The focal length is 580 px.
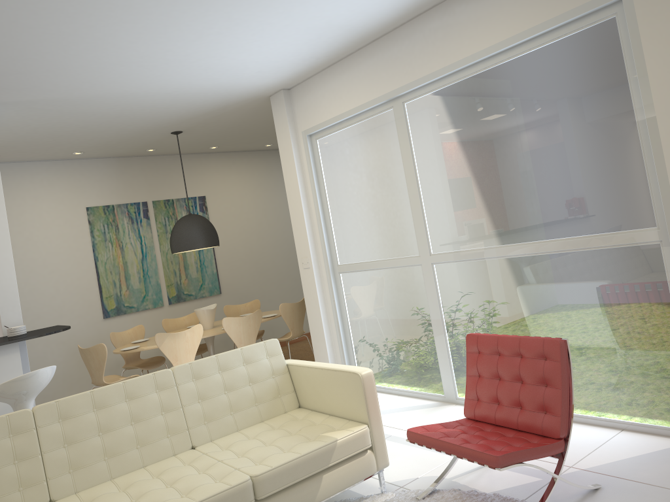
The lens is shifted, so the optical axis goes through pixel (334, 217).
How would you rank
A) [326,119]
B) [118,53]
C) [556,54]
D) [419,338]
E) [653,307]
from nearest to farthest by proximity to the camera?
1. [653,307]
2. [556,54]
3. [118,53]
4. [419,338]
5. [326,119]

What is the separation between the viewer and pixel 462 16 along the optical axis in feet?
14.1

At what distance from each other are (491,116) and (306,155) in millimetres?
2287

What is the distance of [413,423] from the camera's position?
4.56 meters

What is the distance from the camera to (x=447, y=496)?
3.23 metres

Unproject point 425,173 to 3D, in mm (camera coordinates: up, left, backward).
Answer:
(363, -760, -4858)

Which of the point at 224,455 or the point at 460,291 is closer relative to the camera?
the point at 224,455

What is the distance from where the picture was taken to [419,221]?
16.3ft

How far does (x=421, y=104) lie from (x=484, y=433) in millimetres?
2691

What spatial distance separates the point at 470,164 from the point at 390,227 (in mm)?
1084

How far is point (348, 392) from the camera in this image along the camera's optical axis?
3.50 meters

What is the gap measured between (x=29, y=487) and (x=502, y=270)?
10.8ft

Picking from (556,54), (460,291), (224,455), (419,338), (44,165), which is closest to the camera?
(224,455)

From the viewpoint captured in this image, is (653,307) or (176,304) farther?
(176,304)

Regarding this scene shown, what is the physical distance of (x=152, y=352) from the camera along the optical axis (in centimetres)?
801

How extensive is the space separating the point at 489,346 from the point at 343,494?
1264 millimetres

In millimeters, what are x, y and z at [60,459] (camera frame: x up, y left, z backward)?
(-1290, 1455, -3071)

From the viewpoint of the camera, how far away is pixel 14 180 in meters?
7.26

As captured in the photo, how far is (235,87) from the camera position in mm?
5748

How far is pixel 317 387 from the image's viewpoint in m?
3.75

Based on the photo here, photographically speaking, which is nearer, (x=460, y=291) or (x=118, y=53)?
(x=118, y=53)

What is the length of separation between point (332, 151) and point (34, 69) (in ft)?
8.86

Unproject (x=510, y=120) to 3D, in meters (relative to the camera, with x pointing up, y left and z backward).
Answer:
(0.69, -1.26, -4.17)
